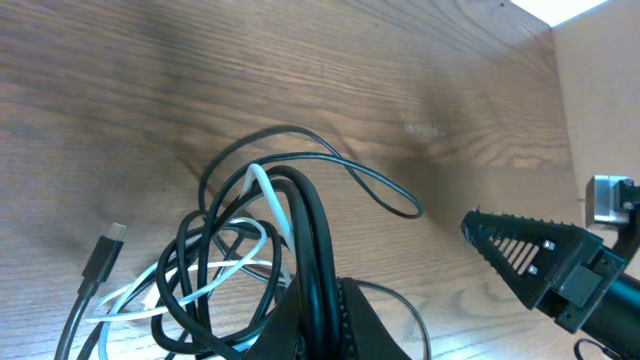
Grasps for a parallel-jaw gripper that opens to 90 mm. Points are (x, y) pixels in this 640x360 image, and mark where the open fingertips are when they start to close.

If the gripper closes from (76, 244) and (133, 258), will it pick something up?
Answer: Yes

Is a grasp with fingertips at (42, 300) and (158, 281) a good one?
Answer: No

